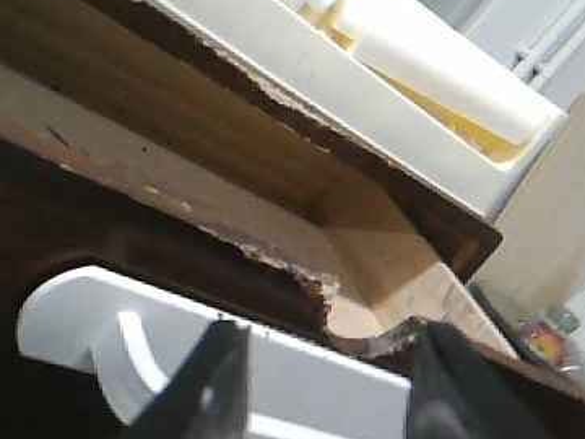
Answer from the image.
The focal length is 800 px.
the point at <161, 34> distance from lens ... 0.290 m
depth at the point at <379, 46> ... 0.343 m
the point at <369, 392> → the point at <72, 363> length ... 0.094 m
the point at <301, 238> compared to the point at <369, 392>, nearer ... the point at <369, 392>
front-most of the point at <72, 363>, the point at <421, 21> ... the point at <72, 363>
